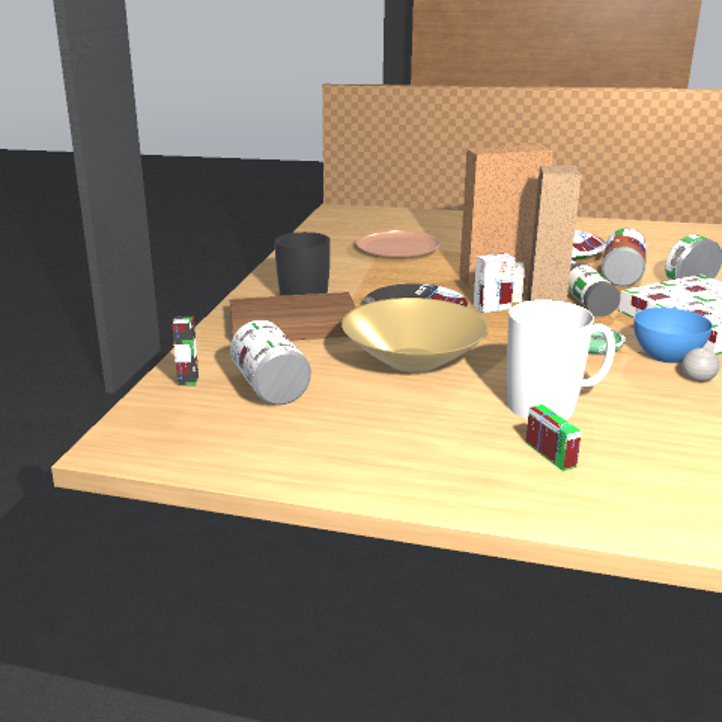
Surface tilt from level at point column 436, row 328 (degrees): 40
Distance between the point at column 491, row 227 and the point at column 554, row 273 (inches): 6
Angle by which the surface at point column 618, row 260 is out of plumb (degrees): 1
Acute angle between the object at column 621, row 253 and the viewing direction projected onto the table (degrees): 17
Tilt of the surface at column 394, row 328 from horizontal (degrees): 40
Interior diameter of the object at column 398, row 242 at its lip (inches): 6
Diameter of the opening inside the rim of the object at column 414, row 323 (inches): 7
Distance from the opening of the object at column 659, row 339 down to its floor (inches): 2
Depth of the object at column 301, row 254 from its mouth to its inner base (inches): 4
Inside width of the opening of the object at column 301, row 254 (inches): 3
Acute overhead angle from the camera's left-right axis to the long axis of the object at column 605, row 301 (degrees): 82
